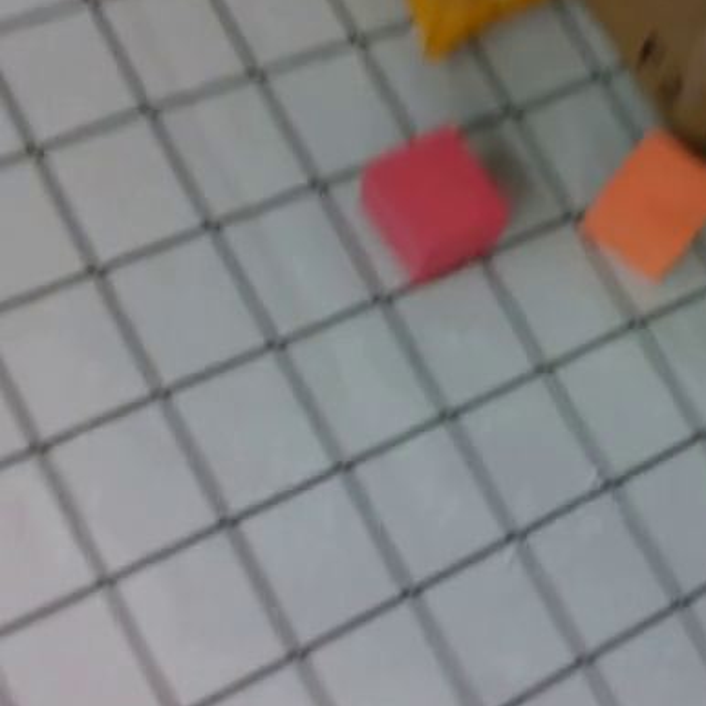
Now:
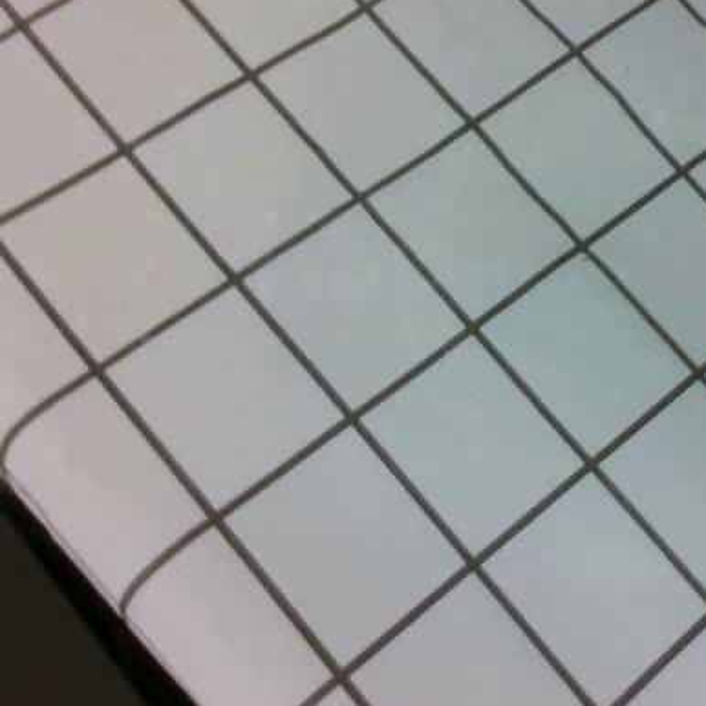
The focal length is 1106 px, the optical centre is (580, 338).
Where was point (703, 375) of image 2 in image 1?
out of view
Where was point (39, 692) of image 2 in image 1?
out of view
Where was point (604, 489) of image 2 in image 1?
out of view
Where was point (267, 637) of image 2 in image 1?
out of view
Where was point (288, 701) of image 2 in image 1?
out of view
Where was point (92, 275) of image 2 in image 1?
out of view
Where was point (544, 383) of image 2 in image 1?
out of view
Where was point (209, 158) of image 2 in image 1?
out of view
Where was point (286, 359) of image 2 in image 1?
out of view
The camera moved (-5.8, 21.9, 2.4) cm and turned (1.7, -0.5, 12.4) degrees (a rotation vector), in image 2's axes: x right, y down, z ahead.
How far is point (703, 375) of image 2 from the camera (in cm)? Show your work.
Match in image 1: out of view, so can't triangulate
Depth ~ 29.8 cm
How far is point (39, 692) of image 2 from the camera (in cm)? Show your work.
Match in image 1: out of view, so can't triangulate
Depth ~ 57.6 cm
